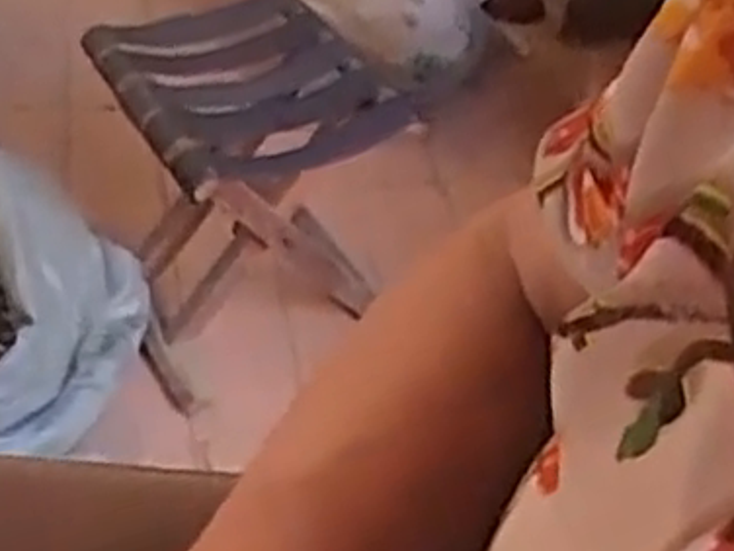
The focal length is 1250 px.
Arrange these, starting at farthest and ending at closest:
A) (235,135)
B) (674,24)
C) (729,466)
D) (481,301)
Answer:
(235,135) > (481,301) > (674,24) > (729,466)

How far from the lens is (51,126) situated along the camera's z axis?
5.545 feet

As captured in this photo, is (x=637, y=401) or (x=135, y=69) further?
(x=135, y=69)

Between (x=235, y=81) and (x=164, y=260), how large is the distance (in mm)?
237

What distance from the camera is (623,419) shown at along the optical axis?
0.263 meters

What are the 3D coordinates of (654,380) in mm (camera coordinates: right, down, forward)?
(58, 21, 260)

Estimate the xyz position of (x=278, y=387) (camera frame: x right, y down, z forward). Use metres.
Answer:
(-0.095, 0.119, 1.344)

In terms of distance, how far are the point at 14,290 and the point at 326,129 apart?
0.334m

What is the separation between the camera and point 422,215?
1453 mm

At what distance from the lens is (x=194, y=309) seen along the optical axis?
4.280 feet

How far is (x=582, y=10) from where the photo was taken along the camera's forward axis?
76.09 inches

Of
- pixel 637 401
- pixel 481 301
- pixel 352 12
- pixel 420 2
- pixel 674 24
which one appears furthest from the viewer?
pixel 352 12

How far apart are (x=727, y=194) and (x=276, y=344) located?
44.15 inches

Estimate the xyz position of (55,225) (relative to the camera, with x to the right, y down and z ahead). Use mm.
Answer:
(-309, -49, 1225)

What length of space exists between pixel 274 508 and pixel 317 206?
111.5 centimetres

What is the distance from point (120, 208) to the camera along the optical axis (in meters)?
1.558

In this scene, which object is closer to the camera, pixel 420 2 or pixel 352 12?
pixel 420 2

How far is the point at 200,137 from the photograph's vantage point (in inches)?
44.64

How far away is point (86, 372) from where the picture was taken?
122.0 centimetres

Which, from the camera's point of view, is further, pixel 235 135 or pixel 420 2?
pixel 420 2

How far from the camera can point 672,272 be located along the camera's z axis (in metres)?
0.259

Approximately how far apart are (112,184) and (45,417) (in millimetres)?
470

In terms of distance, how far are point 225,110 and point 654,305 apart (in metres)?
0.955
